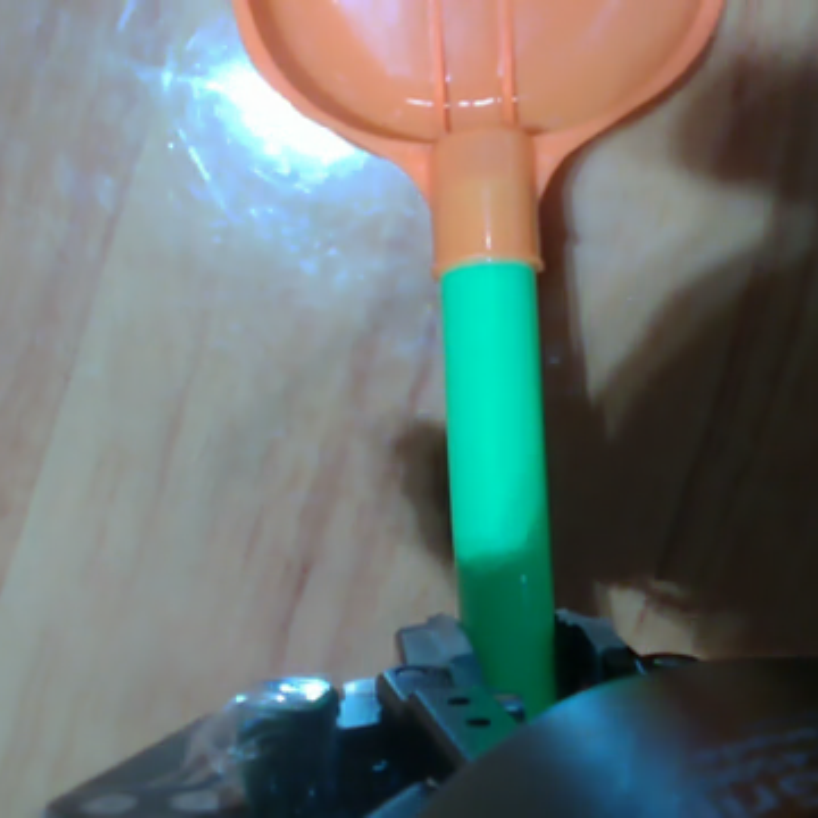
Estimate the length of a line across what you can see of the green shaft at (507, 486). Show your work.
Real size ≈ 1.7 cm
Edge pixels: (450, 490), (545, 485)
Apparent size = √((545 − 450)² + (490 − 485)²) = 95 px
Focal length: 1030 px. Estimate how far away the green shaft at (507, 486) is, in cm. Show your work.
Depth = focal length × real size / apparent size = 1030 × 1.7 / 95 = 18.4 cm
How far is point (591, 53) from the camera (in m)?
0.210
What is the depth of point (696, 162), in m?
0.257
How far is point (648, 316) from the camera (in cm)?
26.8
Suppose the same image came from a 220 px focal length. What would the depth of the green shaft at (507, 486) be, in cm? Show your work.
Depth = focal length × real size / apparent size = 220 × 1.7 / 95 = 3.9 cm
